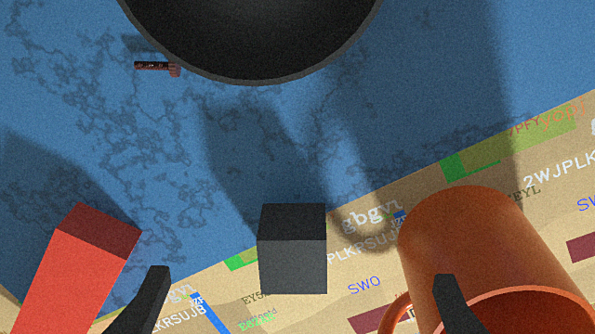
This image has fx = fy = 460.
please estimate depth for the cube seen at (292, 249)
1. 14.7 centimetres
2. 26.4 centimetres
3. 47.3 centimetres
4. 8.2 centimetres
2. 26.4 centimetres
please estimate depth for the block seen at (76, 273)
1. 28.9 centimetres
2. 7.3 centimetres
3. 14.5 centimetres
1. 28.9 centimetres
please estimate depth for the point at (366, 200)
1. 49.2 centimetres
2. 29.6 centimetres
2. 29.6 centimetres
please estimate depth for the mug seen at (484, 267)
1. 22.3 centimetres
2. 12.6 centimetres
1. 22.3 centimetres
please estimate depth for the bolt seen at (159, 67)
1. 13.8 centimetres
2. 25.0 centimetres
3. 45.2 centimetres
2. 25.0 centimetres
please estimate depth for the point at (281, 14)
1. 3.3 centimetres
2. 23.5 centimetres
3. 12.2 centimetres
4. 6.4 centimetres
2. 23.5 centimetres
